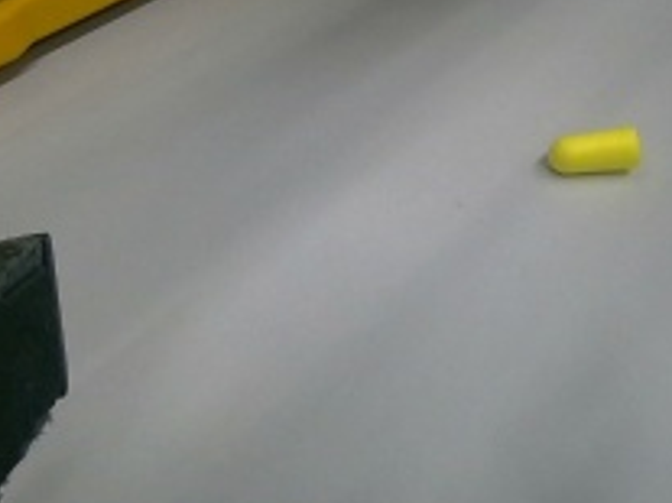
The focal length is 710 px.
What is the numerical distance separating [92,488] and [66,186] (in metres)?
0.095

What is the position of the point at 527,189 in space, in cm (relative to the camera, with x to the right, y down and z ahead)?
(5.6, -1.8, 20.6)

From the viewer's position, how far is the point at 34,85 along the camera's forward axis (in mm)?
241

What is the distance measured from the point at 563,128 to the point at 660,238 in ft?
0.166

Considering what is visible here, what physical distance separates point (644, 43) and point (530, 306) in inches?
5.35

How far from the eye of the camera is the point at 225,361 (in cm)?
16.9

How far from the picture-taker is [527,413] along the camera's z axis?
0.522ft

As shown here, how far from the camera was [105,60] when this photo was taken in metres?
0.251

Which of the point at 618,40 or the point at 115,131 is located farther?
the point at 618,40

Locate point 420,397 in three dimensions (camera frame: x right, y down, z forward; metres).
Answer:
(0.019, 0.033, 0.162)

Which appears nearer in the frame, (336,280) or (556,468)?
(556,468)

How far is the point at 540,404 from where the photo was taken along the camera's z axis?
161 mm

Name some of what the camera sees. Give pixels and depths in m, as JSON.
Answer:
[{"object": "plug", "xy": [592, 154], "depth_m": 0.200}]

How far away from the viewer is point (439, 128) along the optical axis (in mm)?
225

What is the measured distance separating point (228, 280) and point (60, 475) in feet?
0.198

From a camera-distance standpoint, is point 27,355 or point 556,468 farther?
point 556,468

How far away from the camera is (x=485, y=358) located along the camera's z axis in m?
0.168

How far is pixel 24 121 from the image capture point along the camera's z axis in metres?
0.228
